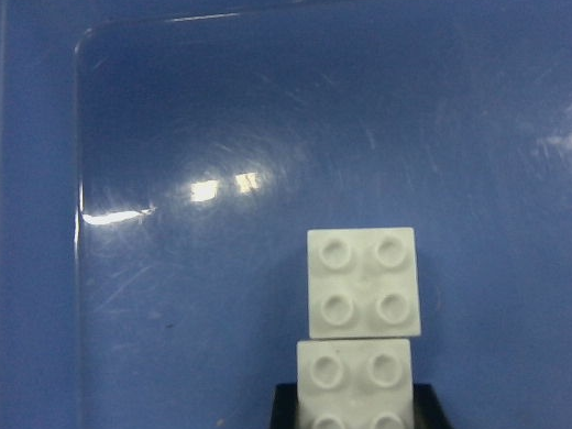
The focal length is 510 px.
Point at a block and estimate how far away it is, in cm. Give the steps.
Position in the image: (353, 386)
Edges: (300, 401), (412, 398)
Span in the image = √((412 - 300)² + (401 - 398)²) = 112 px
Real span ≈ 3.1 cm
Distance = focal length · real span / span in the image = 510 · 3.1 / 112 = 14.1 cm
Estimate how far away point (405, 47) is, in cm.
18.9
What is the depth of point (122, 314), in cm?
16.6
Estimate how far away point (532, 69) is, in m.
0.187
